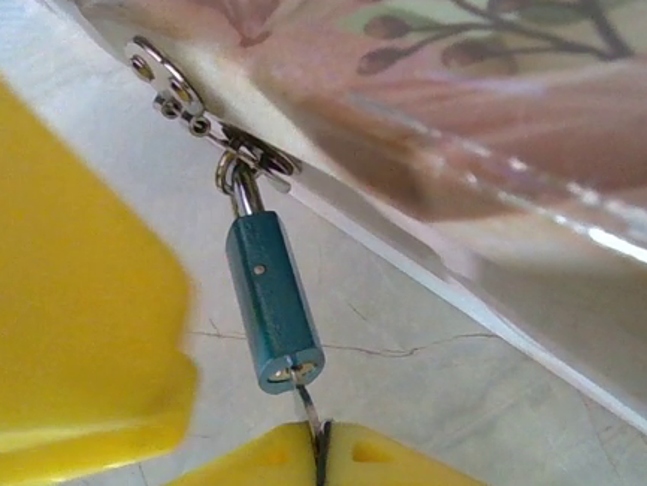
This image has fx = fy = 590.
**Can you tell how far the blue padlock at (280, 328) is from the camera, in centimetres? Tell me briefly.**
Seen from the camera, the blue padlock at (280, 328) lies at a depth of 8.9 cm.

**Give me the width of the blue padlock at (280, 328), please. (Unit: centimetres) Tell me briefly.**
From the image, the width of the blue padlock at (280, 328) is estimated at 1.1 cm.

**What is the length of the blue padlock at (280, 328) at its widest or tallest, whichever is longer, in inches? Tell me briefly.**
The physical length of the blue padlock at (280, 328) comes to roughly 1.5 in.

